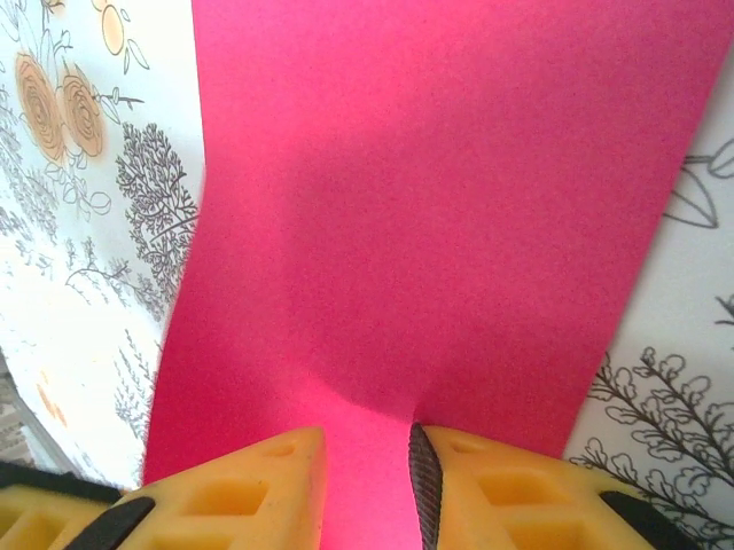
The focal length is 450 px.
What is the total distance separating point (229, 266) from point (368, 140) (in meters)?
0.06

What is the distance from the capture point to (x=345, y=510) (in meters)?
0.12

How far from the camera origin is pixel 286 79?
84 mm

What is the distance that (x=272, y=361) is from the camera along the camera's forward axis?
0.389 feet

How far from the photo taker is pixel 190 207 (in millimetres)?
122

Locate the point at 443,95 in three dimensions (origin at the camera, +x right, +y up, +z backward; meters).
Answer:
(0.011, 0.026, -0.065)

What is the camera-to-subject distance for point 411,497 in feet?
0.33

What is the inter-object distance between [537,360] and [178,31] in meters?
0.10

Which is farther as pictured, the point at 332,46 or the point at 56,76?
the point at 56,76

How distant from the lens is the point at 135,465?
0.859ft

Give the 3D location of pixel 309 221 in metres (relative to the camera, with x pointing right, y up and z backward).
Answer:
(-0.013, 0.011, -0.092)

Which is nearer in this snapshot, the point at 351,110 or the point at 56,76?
the point at 351,110

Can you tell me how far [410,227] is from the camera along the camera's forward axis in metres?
0.08

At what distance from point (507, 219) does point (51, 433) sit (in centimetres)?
54.3

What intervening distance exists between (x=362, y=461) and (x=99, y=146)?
5.16 inches

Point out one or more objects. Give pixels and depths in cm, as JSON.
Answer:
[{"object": "sheet", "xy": [436, 206], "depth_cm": 7.2}]

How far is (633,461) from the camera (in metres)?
0.07

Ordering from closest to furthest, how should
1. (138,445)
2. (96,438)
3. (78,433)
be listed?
1. (138,445)
2. (96,438)
3. (78,433)
